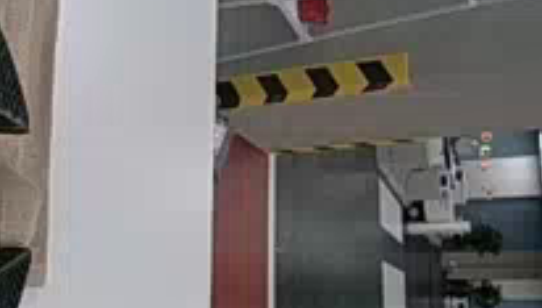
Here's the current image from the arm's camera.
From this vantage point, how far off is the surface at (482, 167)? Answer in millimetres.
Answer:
13137 millimetres.
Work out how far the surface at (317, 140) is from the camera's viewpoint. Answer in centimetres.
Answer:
273.8 centimetres.
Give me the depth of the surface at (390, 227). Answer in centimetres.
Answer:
726.2 centimetres.
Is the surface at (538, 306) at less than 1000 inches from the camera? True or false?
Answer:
True.
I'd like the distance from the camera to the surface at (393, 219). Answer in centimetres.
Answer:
748.1 centimetres.
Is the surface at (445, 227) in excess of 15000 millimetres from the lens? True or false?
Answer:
False.
